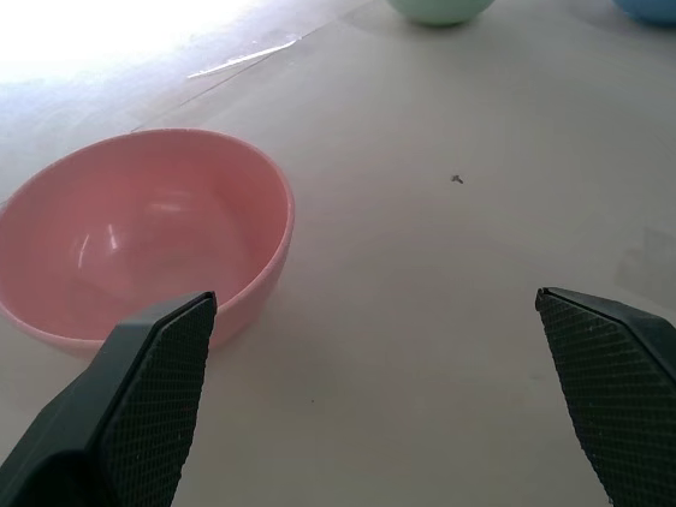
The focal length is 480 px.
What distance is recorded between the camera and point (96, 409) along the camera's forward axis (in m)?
0.060

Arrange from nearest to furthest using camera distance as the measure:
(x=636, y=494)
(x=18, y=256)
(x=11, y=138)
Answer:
1. (x=636, y=494)
2. (x=18, y=256)
3. (x=11, y=138)

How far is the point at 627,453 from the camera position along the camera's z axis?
73 millimetres

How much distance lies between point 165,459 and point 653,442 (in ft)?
0.240

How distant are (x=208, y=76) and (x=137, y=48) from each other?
8.9cm

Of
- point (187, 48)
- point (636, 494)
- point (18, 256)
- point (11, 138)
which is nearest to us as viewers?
point (636, 494)

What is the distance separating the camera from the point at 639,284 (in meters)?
0.249

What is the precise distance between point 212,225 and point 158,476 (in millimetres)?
202

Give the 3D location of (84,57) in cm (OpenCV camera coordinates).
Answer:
(-22.6, -17.6, 41.9)

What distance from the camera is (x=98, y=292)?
237 millimetres

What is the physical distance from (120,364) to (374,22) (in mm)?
451

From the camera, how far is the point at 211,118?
1.158 ft

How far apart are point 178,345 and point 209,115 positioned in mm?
307

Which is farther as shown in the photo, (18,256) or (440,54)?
(440,54)

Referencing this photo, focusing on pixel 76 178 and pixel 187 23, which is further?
pixel 187 23

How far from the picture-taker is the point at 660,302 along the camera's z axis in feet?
0.788

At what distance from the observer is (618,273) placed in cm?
25.5

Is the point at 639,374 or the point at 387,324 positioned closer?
the point at 639,374

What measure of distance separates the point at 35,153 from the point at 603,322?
1.223 feet

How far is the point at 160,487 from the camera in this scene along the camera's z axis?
7.0 centimetres

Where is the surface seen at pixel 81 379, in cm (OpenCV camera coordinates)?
(-3.6, 1.8, 6.6)

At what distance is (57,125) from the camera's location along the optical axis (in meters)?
0.353

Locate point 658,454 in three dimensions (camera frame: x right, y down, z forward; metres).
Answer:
(0.046, 0.029, 0.066)
